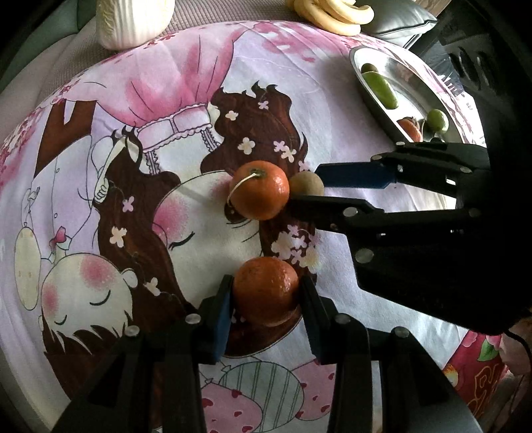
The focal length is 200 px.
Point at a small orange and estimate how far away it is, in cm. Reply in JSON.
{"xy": [266, 283], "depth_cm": 10.2}
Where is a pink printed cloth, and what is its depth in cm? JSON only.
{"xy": [119, 230], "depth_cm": 11.1}
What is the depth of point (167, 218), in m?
0.124
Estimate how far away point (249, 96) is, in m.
0.153
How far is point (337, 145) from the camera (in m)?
0.160
